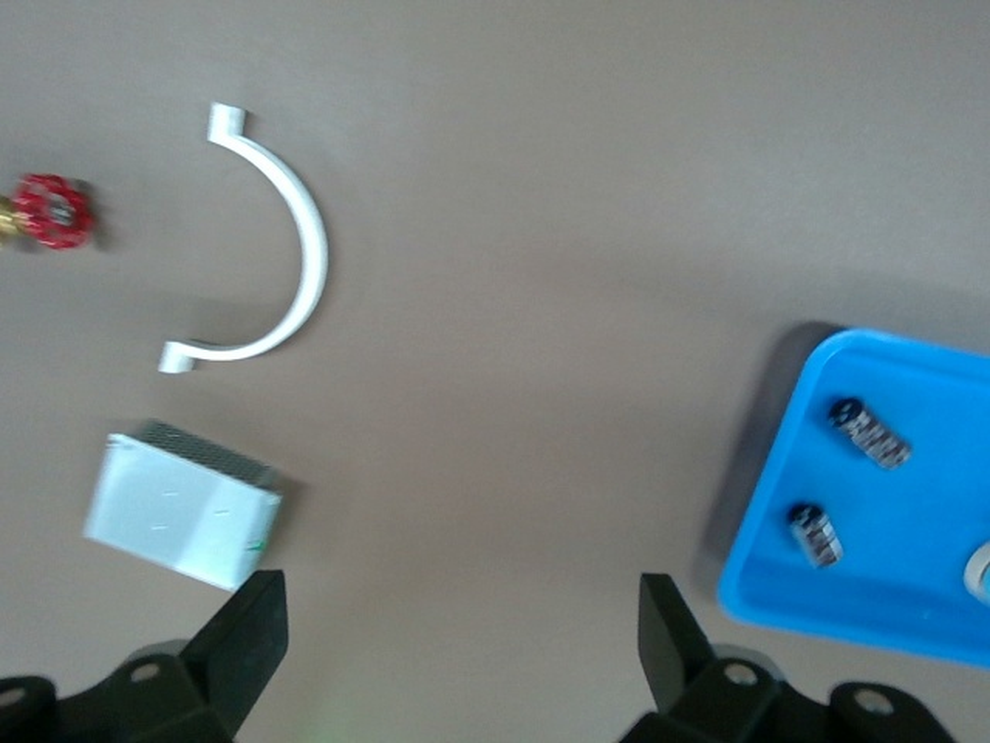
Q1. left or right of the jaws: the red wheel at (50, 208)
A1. left

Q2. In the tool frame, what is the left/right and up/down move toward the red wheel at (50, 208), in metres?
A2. left: 0.292 metres and up: 0.155 metres

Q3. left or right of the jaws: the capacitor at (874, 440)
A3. right

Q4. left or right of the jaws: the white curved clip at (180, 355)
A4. left

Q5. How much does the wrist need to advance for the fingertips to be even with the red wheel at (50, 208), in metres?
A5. ~0.249 metres

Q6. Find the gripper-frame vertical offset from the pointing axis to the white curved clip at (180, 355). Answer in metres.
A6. up: 0.054 metres

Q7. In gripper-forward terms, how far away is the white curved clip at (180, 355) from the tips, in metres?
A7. ~0.286 metres

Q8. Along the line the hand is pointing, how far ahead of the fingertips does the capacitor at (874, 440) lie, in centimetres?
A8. ~29.9 centimetres

